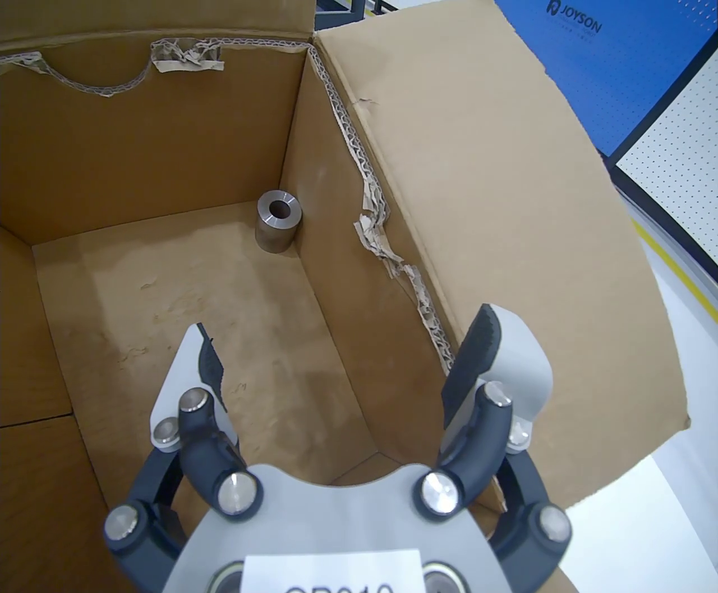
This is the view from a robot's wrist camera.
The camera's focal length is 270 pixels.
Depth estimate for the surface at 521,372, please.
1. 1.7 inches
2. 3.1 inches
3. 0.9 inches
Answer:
2.
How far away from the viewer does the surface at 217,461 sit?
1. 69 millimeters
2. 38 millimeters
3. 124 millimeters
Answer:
1.
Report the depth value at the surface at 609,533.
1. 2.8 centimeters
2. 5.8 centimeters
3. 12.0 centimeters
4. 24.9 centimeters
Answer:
4.
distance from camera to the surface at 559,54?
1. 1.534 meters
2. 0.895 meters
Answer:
1.
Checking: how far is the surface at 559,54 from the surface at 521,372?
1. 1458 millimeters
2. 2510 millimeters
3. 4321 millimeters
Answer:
2.
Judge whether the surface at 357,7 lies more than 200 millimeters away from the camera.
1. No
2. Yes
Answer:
2.
